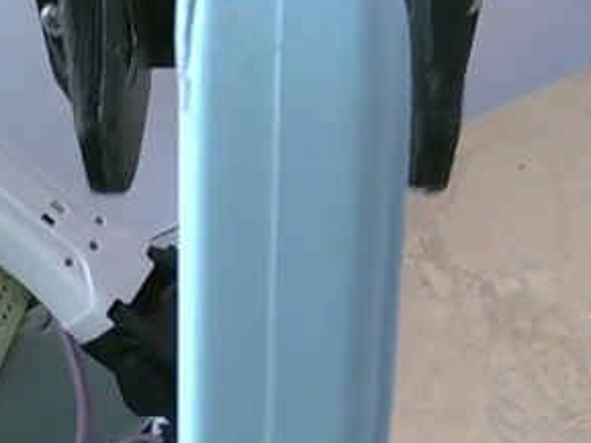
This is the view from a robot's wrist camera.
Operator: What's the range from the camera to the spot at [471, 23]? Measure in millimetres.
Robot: Maybe 130 mm.
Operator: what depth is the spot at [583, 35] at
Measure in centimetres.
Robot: That's 72.7 cm.
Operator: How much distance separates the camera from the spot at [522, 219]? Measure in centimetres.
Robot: Estimated at 59.1 cm.
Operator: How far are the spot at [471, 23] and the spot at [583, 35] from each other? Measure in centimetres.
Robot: Close to 65.2 cm.
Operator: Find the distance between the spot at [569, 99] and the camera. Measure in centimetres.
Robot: The camera is 67.4 cm from the spot at [569, 99].
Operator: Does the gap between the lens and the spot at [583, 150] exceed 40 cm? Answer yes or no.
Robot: yes
